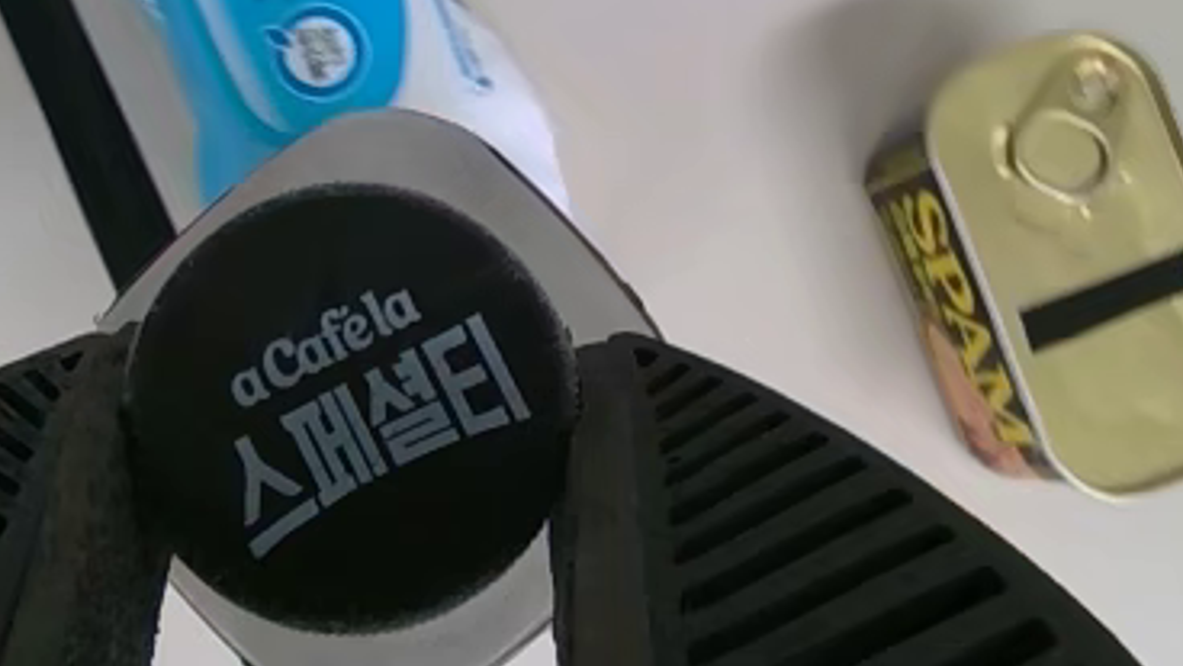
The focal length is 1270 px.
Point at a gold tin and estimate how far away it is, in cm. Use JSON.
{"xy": [1088, 333], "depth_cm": 27.9}
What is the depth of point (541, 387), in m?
0.105
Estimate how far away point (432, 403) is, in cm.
10.5
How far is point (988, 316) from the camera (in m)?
0.281
